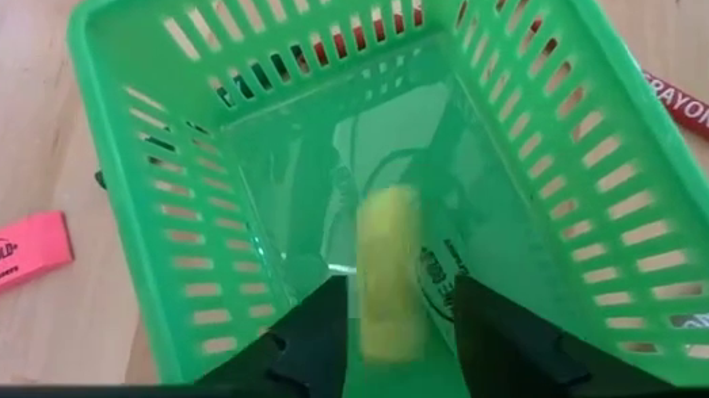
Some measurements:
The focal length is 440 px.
pixel of the green bin = (381,175)
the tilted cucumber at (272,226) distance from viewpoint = not in view
camera range to the spot at pixel (411,144) = 5.8 inches
